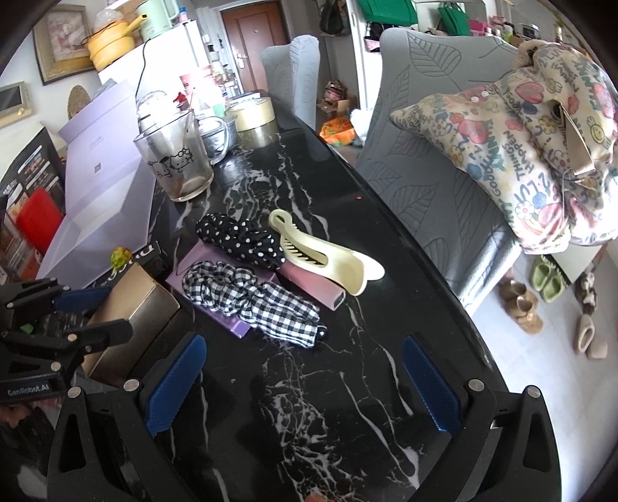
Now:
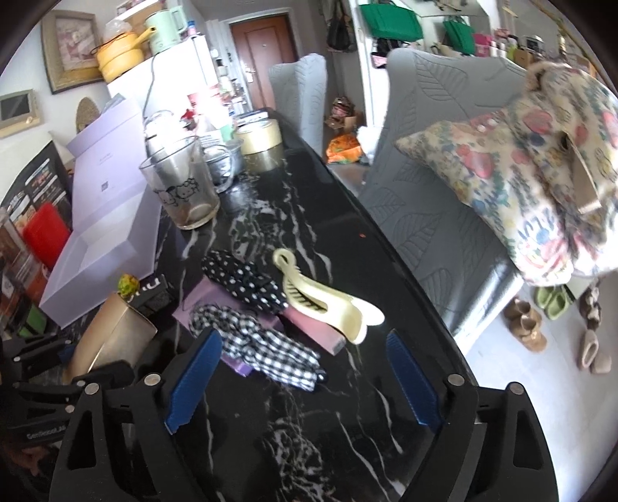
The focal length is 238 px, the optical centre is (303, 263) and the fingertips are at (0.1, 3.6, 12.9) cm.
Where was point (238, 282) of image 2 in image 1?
[233, 238]
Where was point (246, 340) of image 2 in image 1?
[242, 292]
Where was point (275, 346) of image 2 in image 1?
[273, 299]
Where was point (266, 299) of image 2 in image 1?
[263, 252]
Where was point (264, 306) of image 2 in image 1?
[260, 261]
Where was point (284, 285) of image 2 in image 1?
[281, 242]
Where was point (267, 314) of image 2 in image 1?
[264, 270]
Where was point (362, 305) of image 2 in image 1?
[362, 258]
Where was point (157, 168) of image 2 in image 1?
[151, 140]
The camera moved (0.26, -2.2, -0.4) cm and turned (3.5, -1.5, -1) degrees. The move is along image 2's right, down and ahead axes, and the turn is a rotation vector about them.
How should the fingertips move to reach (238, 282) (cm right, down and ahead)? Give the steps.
Match in image 1: (233, 238)
Lens distortion: small
With the camera's turn undone = (233, 238) rotated by (-3.5, 1.5, 1) degrees = (240, 252)
Shift in y = 252 - 282 = -30 px
Pixels from centre = 252 - 263 = -11 px
Depth = (focal length * move down - pixels from centre * move ahead) / shift = (238 * (-2.2) - (-11) * (-0.4)) / (-30) = (-523.6 - 4.4) / (-30) = -528 / (-30) = 17.6 cm
Right of the camera: about -5.0 cm
Down from the camera: about 1.4 cm
From the fingertips = (right, down, depth) - fingertips = (-5.0, 1.4, 17.6) - (0.1, 3.6, 12.9) = (-5.1, -2.2, 4.7) cm
Between the fingers? no
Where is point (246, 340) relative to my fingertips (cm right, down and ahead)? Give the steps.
Match in image 1: (242, 292)
Lens distortion: too large to triangulate
Depth: about 13.8 cm
Right of the camera: about -3.5 cm
Down from the camera: about 4.7 cm
From the fingertips = (right, down, depth) - fingertips = (-3.5, 4.7, 13.8) - (0.1, 3.6, 12.9) = (-3.6, 1.1, 0.9) cm
Between the fingers? maybe
